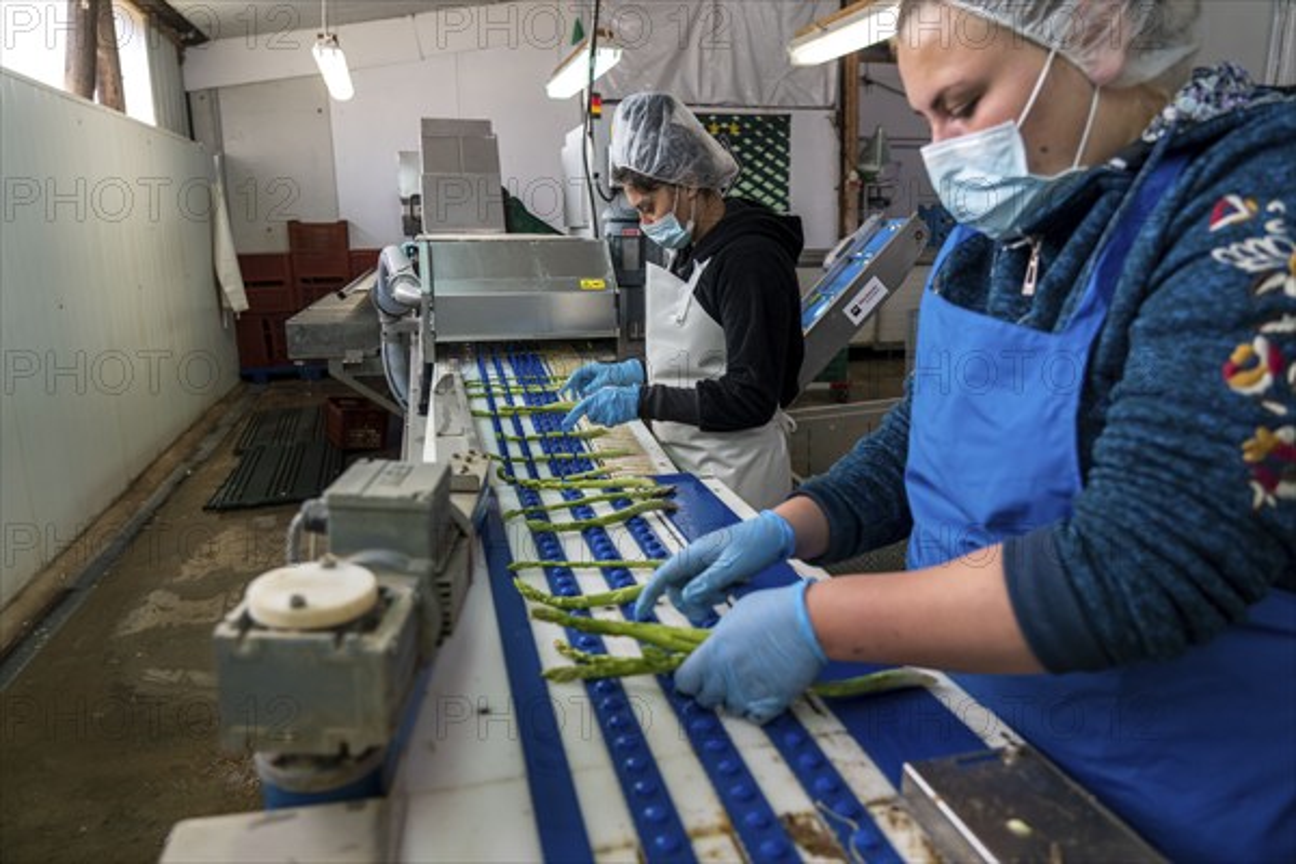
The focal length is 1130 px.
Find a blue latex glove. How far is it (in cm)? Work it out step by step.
Position in the image: (718, 567)
Opposite edges: (636, 614), (789, 525)
Size in the image = √((789 − 636)² + (614 − 525)²) = 177 px
Real size ≈ 18.1 cm
Distance = focal length × real size / size in the image = 1130 × 18.1 / 177 = 115.6 cm
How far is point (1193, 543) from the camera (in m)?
0.782
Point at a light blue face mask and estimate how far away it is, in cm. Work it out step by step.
Position in the image: (999, 171)
Opposite edges: (945, 206), (1100, 91)
Size in the image = √((1100 − 945)² + (206 − 91)²) = 193 px
Real size ≈ 16.9 cm
Distance = focal length × real size / size in the image = 1130 × 16.9 / 193 = 98.9 cm
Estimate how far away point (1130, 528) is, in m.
0.798
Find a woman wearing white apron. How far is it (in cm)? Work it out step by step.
Position in the image: (703, 309)
Opposite edges: (672, 98), (750, 504)
Size in the image = √((750 − 672)² + (504 − 98)²) = 413 px
Real size ≈ 72.1 cm
Distance = focal length × real size / size in the image = 1130 × 72.1 / 413 = 197.3 cm
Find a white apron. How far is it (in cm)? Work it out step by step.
Position in the image: (707, 361)
Opposite edges: (649, 266), (763, 508)
Size in the image = √((763 − 649)² + (508 − 266)²) = 268 px
Real size ≈ 47.5 cm
Distance = focal length × real size / size in the image = 1130 × 47.5 / 268 = 200.3 cm
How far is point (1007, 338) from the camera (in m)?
0.978
